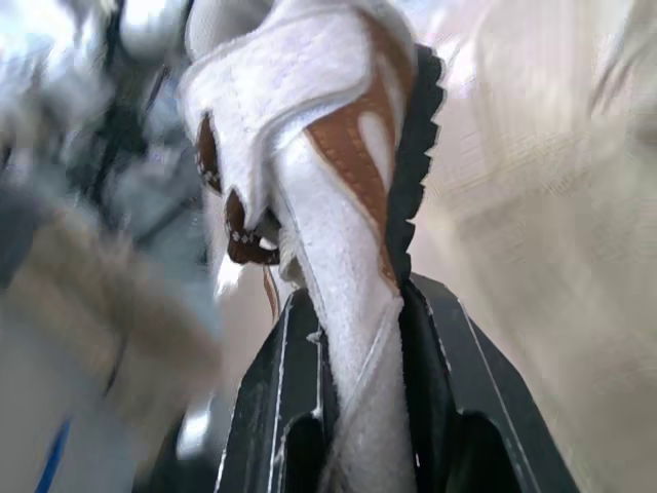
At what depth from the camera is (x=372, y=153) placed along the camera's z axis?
0.07 meters

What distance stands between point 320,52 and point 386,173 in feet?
0.09

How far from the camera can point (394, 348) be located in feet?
0.21

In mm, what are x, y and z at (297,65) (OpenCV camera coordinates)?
(-6, -36, 79)

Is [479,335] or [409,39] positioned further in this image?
[409,39]

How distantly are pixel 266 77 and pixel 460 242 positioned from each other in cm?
24.4

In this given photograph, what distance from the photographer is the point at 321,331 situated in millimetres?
64

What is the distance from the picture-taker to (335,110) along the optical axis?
0.07 meters

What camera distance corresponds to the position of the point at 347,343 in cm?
6.1

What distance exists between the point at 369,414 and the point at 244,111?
0.191 ft

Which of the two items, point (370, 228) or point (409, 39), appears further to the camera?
point (409, 39)

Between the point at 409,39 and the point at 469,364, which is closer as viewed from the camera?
the point at 469,364

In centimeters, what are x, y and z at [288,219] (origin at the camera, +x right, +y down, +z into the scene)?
(-0.7, -0.5, 6.8)

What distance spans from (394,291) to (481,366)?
17 millimetres

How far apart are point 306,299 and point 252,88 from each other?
0.140 feet

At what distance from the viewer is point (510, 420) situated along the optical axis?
0.06 meters

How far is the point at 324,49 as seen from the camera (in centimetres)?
8.1

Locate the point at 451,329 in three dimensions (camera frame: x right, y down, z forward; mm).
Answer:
(20, 13, 66)

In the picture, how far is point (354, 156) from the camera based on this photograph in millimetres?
70

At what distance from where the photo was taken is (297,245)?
0.222 feet
